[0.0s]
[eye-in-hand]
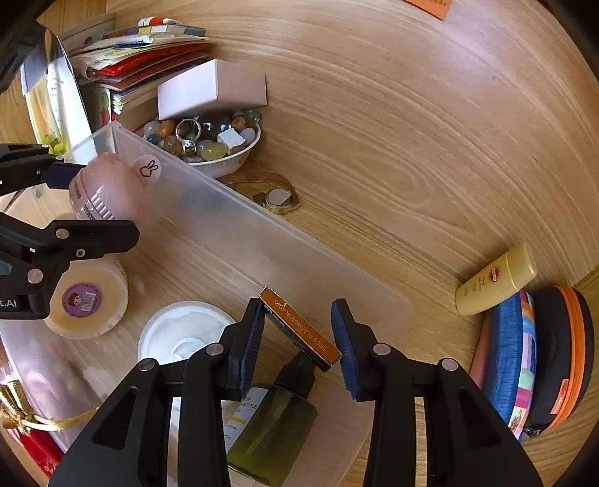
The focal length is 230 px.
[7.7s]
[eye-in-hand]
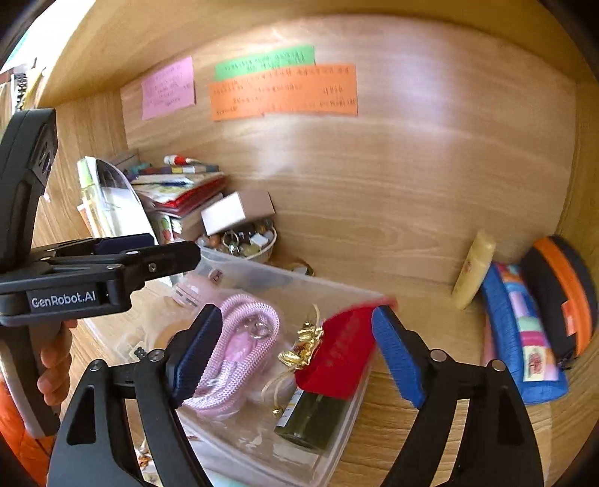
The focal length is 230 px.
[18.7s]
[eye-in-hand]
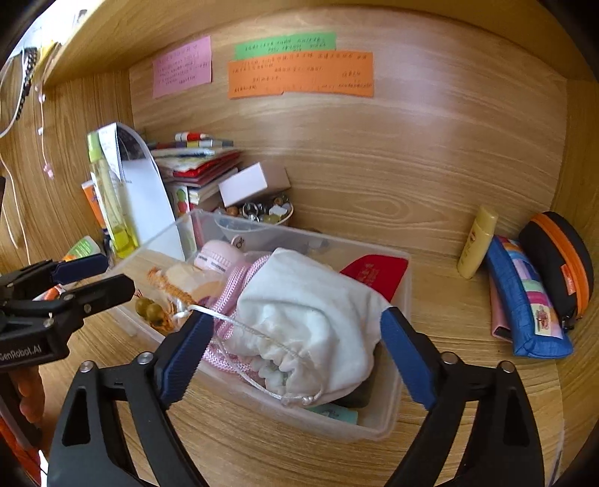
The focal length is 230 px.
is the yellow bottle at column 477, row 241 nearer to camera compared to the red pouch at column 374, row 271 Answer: no
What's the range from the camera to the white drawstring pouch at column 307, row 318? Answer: Maybe 12.3 cm.
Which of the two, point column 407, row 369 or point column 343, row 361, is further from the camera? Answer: Point column 343, row 361 is further.
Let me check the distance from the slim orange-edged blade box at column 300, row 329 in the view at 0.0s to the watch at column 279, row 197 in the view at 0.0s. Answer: ~14.1 cm
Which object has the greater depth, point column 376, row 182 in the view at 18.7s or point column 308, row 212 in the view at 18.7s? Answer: Point column 308, row 212 in the view at 18.7s.
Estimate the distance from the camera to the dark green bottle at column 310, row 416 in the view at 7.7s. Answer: 13.3 cm or so.
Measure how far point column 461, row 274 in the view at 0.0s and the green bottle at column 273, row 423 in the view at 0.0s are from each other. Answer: 25.3 cm
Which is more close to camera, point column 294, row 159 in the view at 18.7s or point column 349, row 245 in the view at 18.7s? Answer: Point column 349, row 245 in the view at 18.7s is the nearer one.
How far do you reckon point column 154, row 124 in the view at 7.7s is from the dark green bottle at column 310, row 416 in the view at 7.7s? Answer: Roughly 48.2 cm in a straight line.
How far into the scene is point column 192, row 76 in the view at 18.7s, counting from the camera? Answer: Roughly 27.4 cm.
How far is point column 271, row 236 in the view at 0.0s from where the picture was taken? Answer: Estimated at 12.0 cm.
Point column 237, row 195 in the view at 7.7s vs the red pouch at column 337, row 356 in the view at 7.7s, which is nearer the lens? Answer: The closer one is the red pouch at column 337, row 356 in the view at 7.7s.
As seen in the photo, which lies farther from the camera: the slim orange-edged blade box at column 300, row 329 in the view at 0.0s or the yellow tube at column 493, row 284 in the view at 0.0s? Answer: The yellow tube, it's more distant.
